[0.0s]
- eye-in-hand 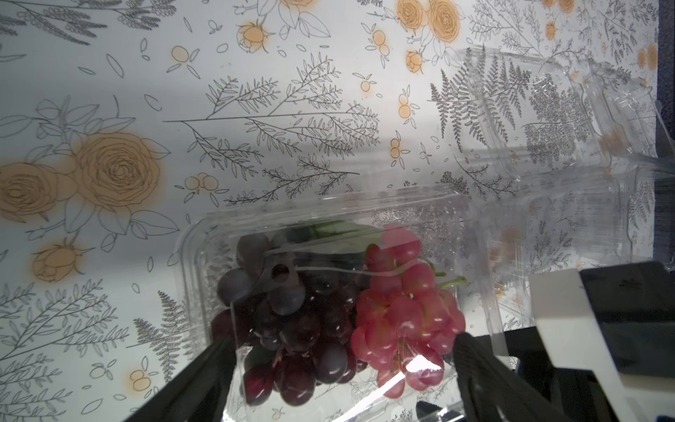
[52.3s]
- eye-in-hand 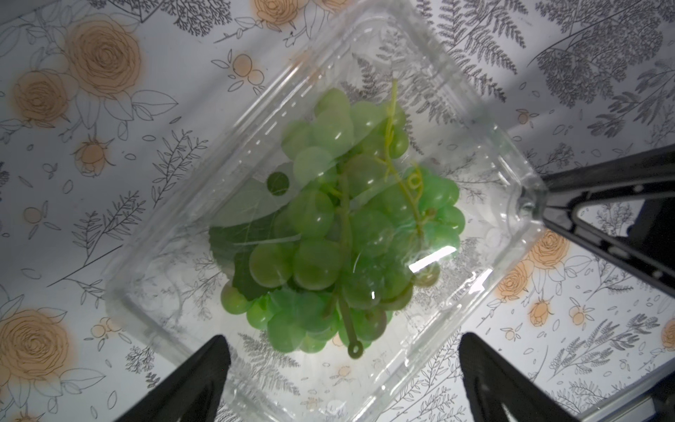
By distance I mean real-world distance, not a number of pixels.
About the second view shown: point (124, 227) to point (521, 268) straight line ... 283 millimeters
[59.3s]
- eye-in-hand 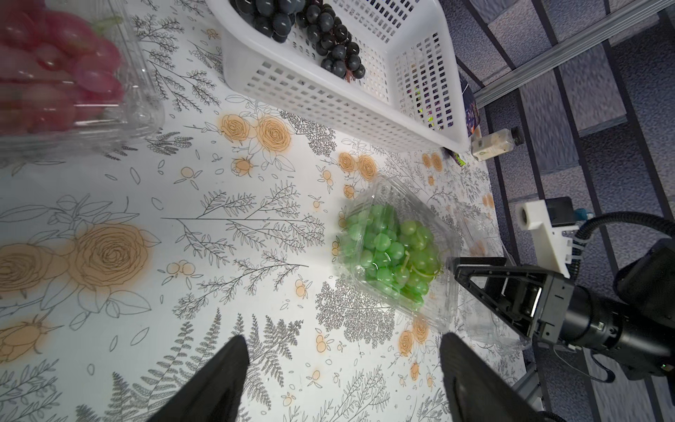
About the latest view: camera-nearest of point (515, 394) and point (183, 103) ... Point (515, 394)
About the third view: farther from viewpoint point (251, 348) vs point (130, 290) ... Point (251, 348)
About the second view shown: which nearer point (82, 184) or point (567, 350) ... Point (82, 184)
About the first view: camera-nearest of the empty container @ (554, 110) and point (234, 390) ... Point (234, 390)
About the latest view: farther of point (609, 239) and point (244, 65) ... Point (609, 239)
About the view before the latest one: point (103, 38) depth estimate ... 137 millimeters
